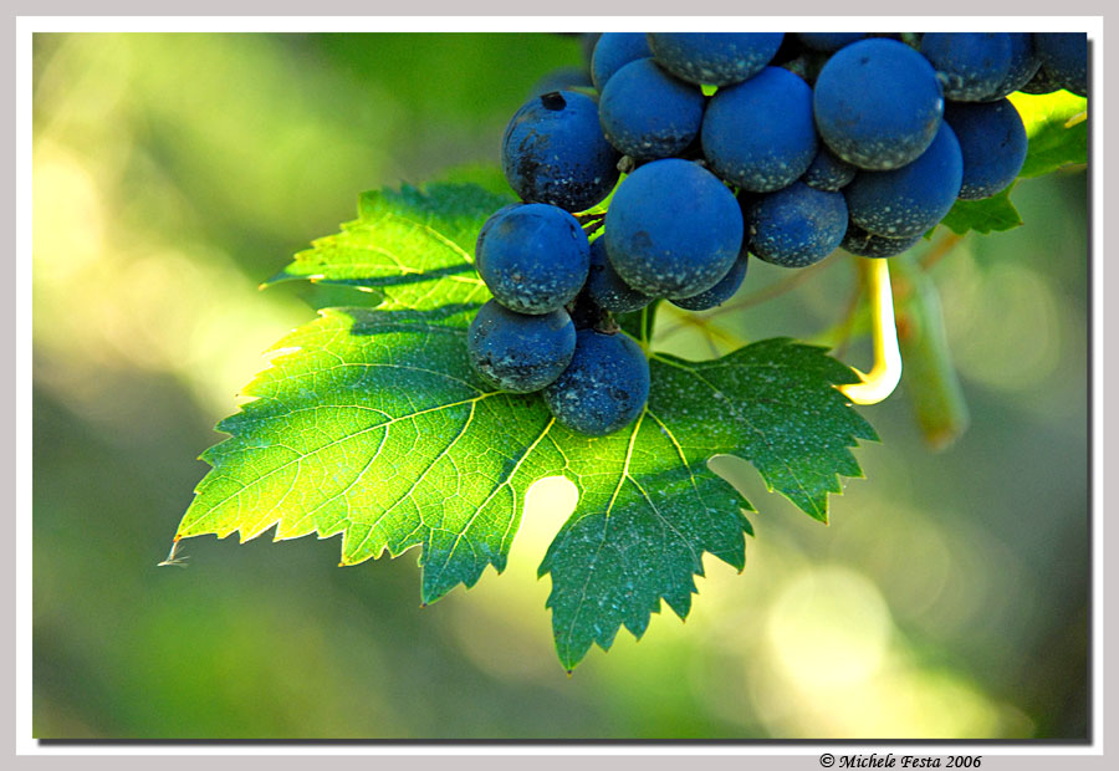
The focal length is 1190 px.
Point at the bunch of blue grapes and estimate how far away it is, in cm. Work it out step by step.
Pixel: (731, 182)
Edges: (468, 336), (1084, 37)
Size in the image = sqrt((1084 - 468)**2 + (336 - 37)**2) = 685 px
True size ~ 7.6 cm
Depth = focal length * true size / size in the image = 1190 * 7.6 / 685 = 13.2 cm
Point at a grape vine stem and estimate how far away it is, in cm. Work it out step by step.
Pixel: (879, 338)
Edges: (875, 403), (880, 259)
Size in the image = sqrt((880 - 875)**2 + (403 - 259)**2) = 144 px
True size ~ 2.0 cm
Depth = focal length * true size / size in the image = 1190 * 2.0 / 144 = 16.5 cm
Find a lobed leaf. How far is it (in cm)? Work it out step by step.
Pixel: (480, 448)
Edges: (246, 393), (838, 488)
Size in the image = sqrt((838 - 246)**2 + (488 - 393)**2) = 600 px
True size ~ 7.9 cm
Depth = focal length * true size / size in the image = 1190 * 7.9 / 600 = 15.7 cm
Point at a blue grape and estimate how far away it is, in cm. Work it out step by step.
Pixel: (673, 229)
Edges: (653, 296), (691, 163)
Size in the image = sqrt((691 - 653)**2 + (296 - 163)**2) = 138 px
True size ~ 1.5 cm
Depth = focal length * true size / size in the image = 1190 * 1.5 / 138 = 12.9 cm
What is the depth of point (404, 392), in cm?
15.8
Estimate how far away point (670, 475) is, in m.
0.16
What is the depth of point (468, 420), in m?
0.16
